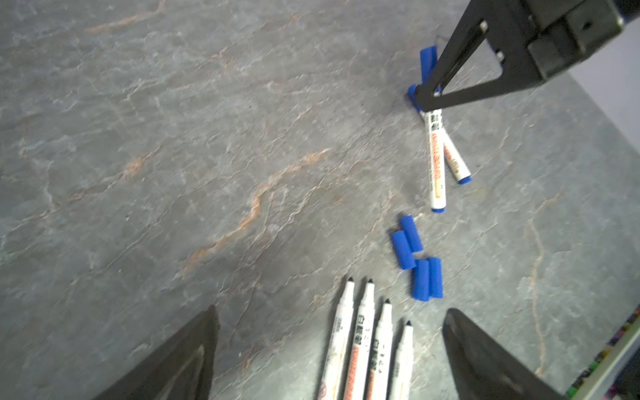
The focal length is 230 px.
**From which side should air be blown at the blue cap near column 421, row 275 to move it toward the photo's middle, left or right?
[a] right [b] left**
[a]

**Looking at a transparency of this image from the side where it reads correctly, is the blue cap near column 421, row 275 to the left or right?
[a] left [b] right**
[b]

